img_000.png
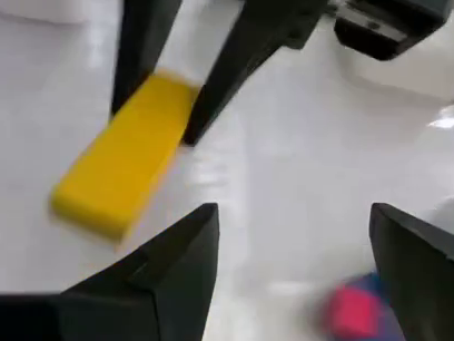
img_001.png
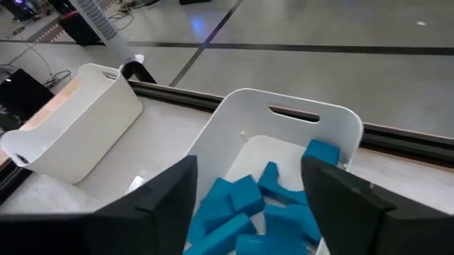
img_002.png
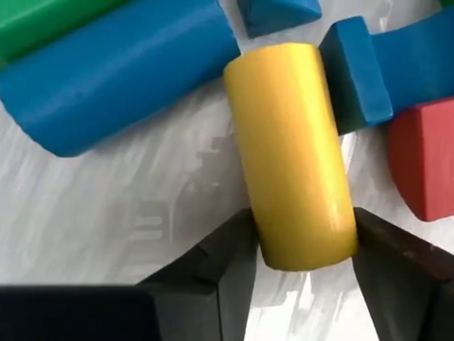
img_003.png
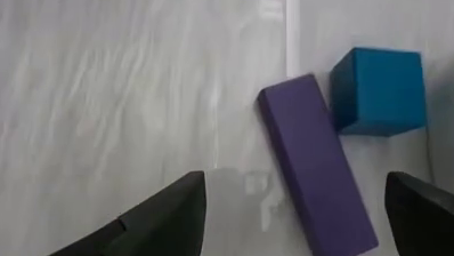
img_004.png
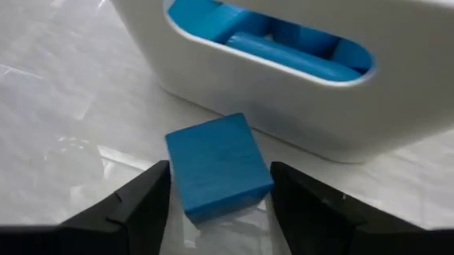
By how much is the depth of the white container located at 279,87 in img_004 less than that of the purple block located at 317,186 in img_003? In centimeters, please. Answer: 6.9
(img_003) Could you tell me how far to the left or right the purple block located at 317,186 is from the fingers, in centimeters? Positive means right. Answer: +1.4
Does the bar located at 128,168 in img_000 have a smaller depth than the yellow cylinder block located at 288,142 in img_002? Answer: no
